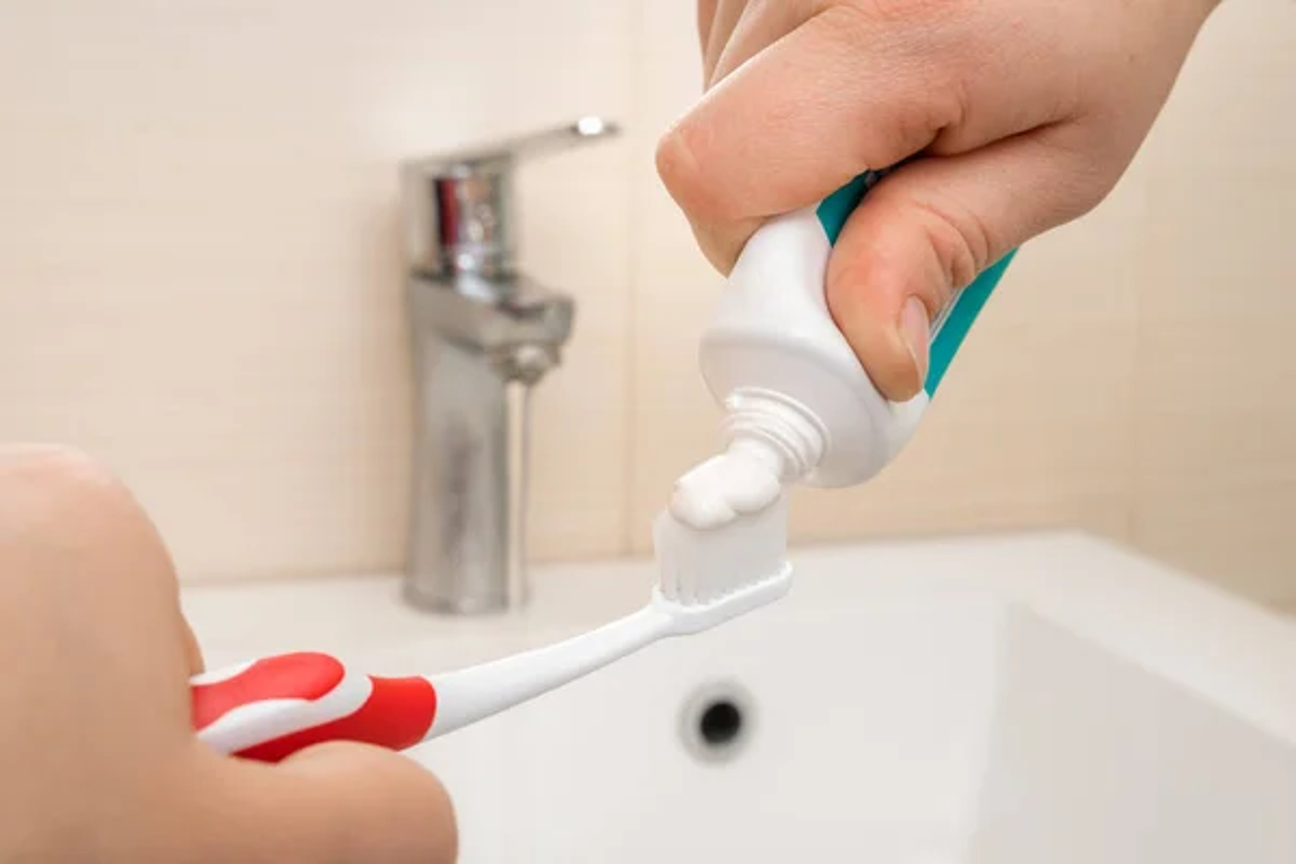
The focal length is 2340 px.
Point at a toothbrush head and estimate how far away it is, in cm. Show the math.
Location: (722, 567)
Opposite edges: (653, 595), (787, 538)
Size in pixels = sqrt((787 - 653)^2 + (595 - 538)^2) = 146 px
True size ≈ 3.0 cm
Distance from the camera = focal length * true size / size in pixels = 2340 * 3.0 / 146 = 48.1 cm
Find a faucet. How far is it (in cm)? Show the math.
Location: (476, 372)
Opposite edges: (459, 614), (484, 147)
Size in pixels = sqrt((484 - 459)^2 + (614 - 147)^2) = 468 px
True size ≈ 14.1 cm
Distance from the camera = focal length * true size / size in pixels = 2340 * 14.1 / 468 = 70.5 cm
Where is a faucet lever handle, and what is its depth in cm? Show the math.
Location: (478, 199)
Opposite edges: (411, 255), (601, 117)
Size in pixels = sqrt((601 - 411)^2 + (255 - 117)^2) = 235 px
True size ≈ 7.0 cm
Distance from the camera = focal length * true size / size in pixels = 2340 * 7.0 / 235 = 69.7 cm
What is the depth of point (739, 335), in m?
0.470
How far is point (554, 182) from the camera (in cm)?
75.3
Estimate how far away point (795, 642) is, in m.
0.722
